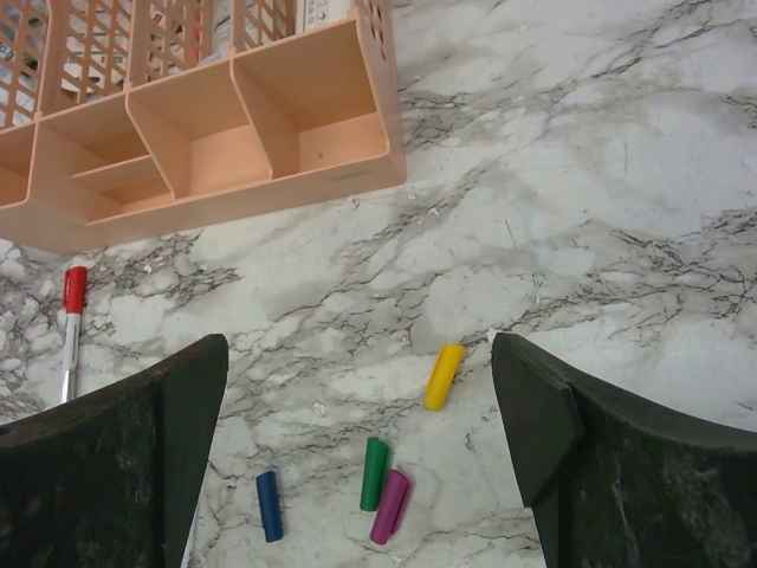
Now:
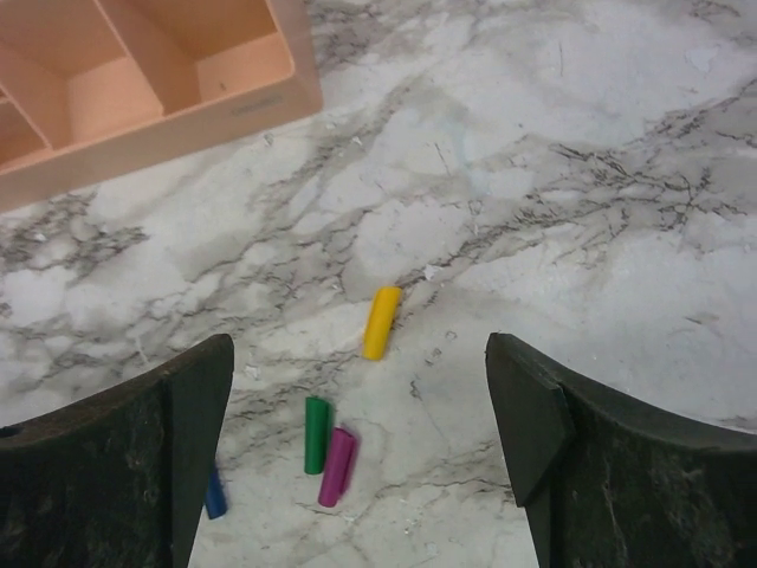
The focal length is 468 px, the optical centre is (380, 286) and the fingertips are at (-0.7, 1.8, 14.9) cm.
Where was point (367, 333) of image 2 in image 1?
[430, 384]
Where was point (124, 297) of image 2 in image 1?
[213, 328]
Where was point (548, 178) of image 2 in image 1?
[608, 260]
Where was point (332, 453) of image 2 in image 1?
[387, 493]
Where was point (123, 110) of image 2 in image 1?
[236, 169]
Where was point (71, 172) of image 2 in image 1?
[184, 216]
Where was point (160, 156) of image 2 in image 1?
[260, 209]
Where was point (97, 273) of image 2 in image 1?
[192, 305]
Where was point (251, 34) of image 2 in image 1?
[352, 113]
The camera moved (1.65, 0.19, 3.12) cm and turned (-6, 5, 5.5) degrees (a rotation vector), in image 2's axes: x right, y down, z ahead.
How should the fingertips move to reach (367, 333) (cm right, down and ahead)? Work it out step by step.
In image 1: (430, 384)
Lens distortion: small
Corrected for the turn = (430, 384) rotated by (6, -5, -5.5) degrees = (395, 330)
Parallax in x = 395 − 367 = 28 px
Pixels from centre = 395 − 380 = 15 px
Depth = (focal length × move right − pixels from centre × move ahead) / parallax = (468 × 1.65 − 15 × 3.12) / 28 = (772.2 − 46.8) / 28 = 725.4 / 28 = 25.9 cm
Right of the camera = (x − centre x) × depth / focal length = (367 − 380) × 25.9 / 468 = -0.7 cm
Down from the camera = (y − centre y) × depth / focal length = (333 − 286) × 25.9 / 468 = 2.6 cm
Offset = (right, down, depth) − fingertips = (-0.7, 2.6, 25.9) − (-0.7, 1.8, 14.9) = (0.0, 0.8, 11.0) cm
Between the fingers? no
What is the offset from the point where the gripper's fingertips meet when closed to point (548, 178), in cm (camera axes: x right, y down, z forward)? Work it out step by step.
In image 1: (608, 260)
Lens distortion: small
Corrected for the turn = (608, 260) rotated by (6, -5, -5.5) degrees = (556, 193)
Parallax in y = 193 − 178 = 15 px
Pixels from centre = 193 − 286 = -93 px
Depth = (focal length × move down − pixels from centre × move ahead) / parallax = (468 × 0.19 − (-93) × 3.12) / 15 = (88.92 − (-290.16)) / 15 = 379.08 / 15 = 25.3 cm
Right of the camera = (x − centre x) × depth / focal length = (548 − 380) × 25.3 / 468 = 9.1 cm
Down from the camera = (y − centre y) × depth / focal length = (178 − 286) × 25.3 / 468 = -5.8 cm
Offset = (right, down, depth) − fingertips = (9.1, -5.8, 25.3) − (-0.7, 1.8, 14.9) = (9.8, -7.6, 10.4) cm
Between the fingers? no
